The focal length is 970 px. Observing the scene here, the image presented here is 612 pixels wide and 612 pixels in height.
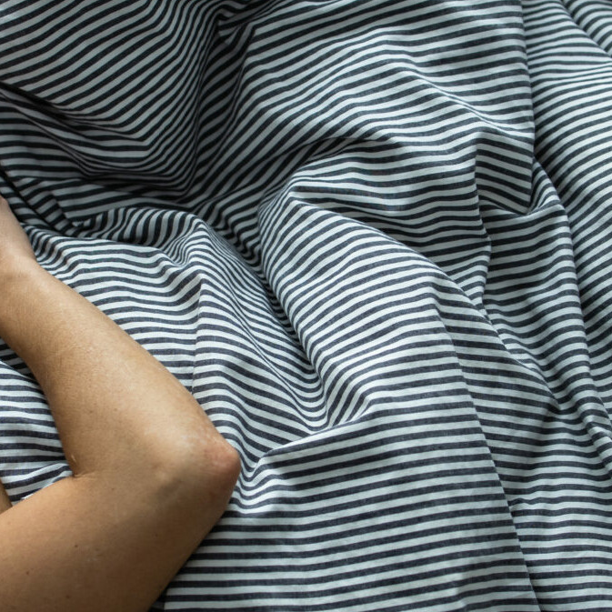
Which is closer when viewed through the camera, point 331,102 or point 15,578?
point 15,578

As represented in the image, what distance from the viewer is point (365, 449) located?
0.88 m

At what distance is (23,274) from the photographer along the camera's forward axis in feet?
3.23

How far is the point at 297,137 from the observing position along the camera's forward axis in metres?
1.08

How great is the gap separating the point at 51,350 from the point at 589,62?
0.69 metres

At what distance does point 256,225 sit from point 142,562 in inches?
17.1

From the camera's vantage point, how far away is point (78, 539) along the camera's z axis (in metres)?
0.83

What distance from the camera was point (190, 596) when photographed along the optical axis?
86cm

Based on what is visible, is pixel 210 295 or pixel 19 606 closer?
pixel 19 606

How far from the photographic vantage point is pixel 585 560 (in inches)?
35.9

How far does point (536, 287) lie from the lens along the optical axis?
41.3 inches

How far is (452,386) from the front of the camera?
0.91 metres

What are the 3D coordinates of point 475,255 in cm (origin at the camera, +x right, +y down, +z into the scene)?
(17, -5, 105)

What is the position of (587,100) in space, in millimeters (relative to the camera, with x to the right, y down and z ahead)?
(299, -220, 1107)

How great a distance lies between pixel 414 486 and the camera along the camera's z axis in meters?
0.87

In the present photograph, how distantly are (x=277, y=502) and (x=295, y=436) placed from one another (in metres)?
0.07

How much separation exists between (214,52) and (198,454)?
53cm

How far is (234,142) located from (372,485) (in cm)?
45

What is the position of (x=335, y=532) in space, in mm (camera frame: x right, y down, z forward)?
(25, 203, 872)

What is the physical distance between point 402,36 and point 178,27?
25 centimetres

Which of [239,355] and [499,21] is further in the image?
[499,21]
